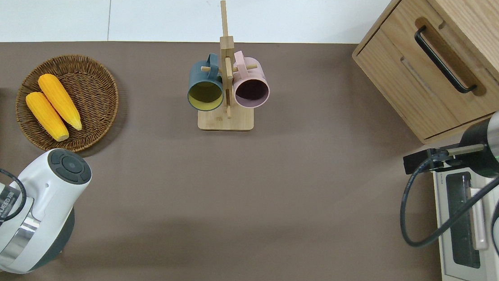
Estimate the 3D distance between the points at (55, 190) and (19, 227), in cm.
6.3
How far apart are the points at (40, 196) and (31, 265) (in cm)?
9.3
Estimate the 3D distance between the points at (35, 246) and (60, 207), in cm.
5.8
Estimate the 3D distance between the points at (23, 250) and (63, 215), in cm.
6.4
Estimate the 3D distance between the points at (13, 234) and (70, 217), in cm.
8.1
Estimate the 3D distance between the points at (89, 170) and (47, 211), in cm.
8.8
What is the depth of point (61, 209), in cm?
45.1
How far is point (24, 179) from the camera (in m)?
0.466
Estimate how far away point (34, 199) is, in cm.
44.2
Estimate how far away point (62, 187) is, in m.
0.450
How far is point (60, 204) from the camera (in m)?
0.450
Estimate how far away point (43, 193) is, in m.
0.439
